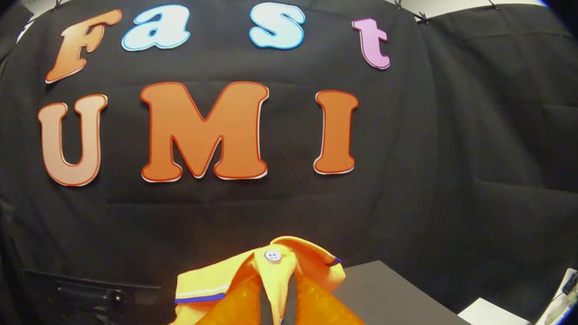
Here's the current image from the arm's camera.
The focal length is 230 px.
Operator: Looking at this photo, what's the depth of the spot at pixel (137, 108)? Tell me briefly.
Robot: The distance between the lens and the spot at pixel (137, 108) is 56.1 centimeters.
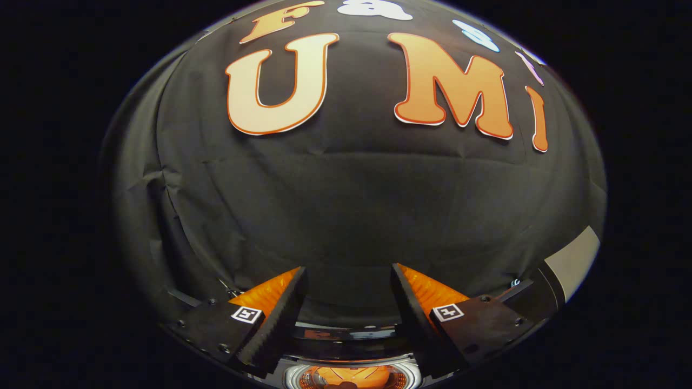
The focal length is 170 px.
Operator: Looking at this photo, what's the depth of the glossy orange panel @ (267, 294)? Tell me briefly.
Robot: The distance between the lens and the glossy orange panel @ (267, 294) is 9.0 centimeters.
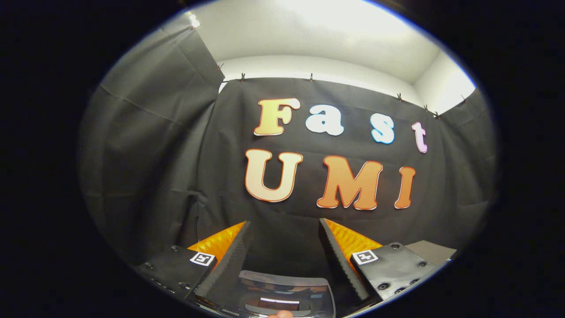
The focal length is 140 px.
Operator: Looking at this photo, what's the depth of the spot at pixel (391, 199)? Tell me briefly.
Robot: The distance between the lens and the spot at pixel (391, 199) is 66.6 centimeters.
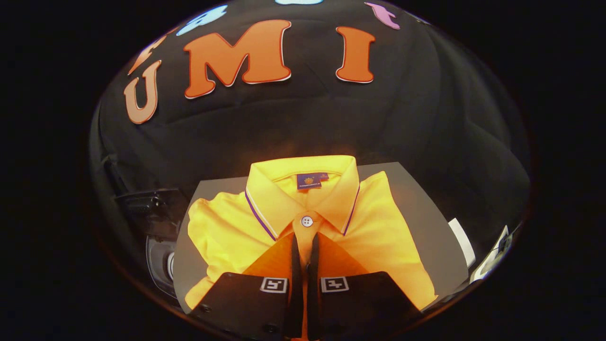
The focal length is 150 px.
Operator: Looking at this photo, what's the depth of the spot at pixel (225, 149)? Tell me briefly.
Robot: The distance between the lens and the spot at pixel (225, 149) is 56.1 centimeters.
